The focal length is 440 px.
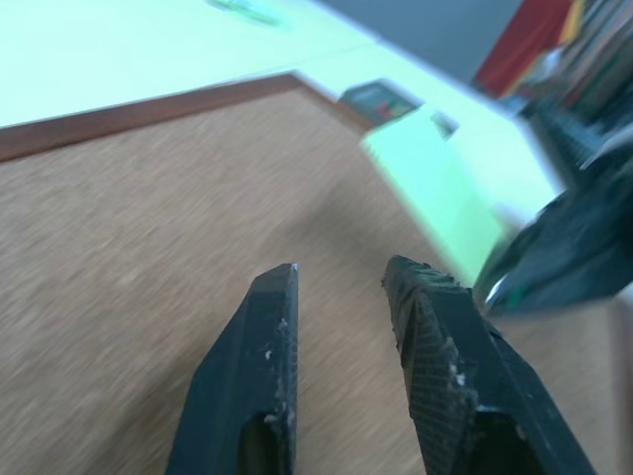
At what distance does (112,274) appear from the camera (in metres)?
0.14

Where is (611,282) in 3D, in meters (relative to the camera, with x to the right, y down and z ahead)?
(0.097, 0.015, 0.143)

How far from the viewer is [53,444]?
101 mm

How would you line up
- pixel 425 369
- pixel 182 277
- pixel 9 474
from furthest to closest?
pixel 182 277 → pixel 9 474 → pixel 425 369

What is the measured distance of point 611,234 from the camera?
0.14 metres

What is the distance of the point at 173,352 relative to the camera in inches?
5.12

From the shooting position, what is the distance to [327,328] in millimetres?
161

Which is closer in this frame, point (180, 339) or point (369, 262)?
point (180, 339)

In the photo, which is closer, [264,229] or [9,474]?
[9,474]

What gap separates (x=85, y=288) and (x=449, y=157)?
0.483 feet

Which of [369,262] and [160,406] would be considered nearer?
[160,406]

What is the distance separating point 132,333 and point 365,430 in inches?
3.06

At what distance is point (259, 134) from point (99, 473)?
0.19 metres

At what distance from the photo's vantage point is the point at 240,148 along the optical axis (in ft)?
0.75

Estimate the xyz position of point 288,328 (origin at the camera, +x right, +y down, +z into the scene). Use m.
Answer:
(-0.005, 0.015, 0.072)

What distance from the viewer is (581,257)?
0.14 metres

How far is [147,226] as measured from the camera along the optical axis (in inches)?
6.44

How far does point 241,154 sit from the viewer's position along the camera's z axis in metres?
0.23

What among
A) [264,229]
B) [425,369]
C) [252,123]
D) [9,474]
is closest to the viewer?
[425,369]

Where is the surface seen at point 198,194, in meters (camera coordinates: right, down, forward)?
(-0.052, -0.019, 0.189)

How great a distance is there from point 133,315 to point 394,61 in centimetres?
49.6

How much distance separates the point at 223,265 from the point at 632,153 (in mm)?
154

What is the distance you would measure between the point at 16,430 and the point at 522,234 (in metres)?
0.15
